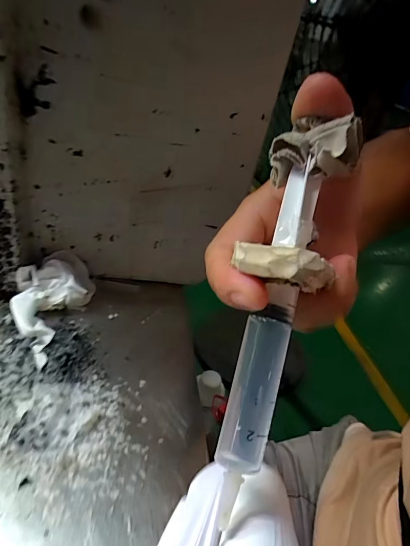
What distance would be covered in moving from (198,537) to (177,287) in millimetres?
286

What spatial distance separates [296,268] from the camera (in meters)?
0.121

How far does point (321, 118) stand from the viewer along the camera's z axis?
15.0 centimetres

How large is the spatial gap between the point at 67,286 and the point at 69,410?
114mm

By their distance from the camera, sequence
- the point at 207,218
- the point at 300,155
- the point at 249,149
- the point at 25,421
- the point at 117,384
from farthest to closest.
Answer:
the point at 207,218 → the point at 249,149 → the point at 117,384 → the point at 25,421 → the point at 300,155

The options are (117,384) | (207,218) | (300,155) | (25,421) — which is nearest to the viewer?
(300,155)

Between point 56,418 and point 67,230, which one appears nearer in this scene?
point 56,418

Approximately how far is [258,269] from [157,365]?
0.209 metres

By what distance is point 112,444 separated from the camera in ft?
0.820

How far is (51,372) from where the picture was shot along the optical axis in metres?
0.280

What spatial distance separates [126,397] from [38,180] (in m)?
0.195

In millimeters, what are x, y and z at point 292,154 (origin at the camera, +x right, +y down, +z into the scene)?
(36, -48, 152)

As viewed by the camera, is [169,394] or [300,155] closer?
[300,155]

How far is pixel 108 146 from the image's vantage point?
1.011ft

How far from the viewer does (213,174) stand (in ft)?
1.101

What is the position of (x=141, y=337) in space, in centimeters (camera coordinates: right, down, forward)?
(-5.7, 5.8, 33.1)

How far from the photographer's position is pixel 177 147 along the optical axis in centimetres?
31.7

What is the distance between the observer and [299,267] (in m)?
0.121

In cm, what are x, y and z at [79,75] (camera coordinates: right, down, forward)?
(-9.3, -14.7, 27.5)

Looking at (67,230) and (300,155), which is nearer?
(300,155)

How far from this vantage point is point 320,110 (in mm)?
149

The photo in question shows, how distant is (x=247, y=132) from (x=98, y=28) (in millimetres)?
135

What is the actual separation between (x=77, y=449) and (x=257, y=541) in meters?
0.152
